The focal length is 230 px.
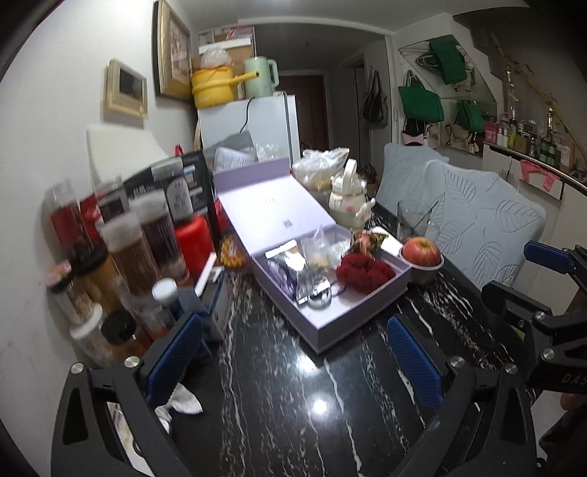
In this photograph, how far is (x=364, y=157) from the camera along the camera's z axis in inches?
114.90

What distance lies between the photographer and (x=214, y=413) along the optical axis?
0.746 feet

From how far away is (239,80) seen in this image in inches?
33.16

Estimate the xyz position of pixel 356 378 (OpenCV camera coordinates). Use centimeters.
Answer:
(8.7, 17.8, 26.4)

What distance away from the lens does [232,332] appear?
1.161 ft

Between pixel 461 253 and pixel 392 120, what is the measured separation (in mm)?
1743

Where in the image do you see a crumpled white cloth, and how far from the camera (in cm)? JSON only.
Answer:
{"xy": [180, 401], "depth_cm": 22.8}

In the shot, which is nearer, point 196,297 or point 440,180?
point 196,297

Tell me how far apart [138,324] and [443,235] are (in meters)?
0.763

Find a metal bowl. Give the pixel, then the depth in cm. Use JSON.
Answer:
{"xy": [422, 274], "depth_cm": 37.0}

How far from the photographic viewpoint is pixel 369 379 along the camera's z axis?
0.847ft

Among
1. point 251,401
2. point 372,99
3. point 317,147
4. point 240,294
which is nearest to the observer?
point 251,401

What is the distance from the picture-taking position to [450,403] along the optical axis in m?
0.043

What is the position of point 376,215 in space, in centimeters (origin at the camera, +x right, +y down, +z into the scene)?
(27.6, -10.9, 69.5)

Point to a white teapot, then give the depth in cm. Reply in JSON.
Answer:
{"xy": [349, 202], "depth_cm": 52.8}

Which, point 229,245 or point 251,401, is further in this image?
point 229,245

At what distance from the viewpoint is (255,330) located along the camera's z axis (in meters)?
0.356

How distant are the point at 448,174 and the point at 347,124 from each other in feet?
10.071

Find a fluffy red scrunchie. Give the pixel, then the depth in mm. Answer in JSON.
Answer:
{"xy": [363, 271], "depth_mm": 365}

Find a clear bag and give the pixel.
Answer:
(321, 250)

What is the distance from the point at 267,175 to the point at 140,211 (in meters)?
0.395

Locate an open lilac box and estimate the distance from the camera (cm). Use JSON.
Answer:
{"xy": [352, 315], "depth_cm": 30.9}

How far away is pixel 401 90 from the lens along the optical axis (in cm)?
144.5
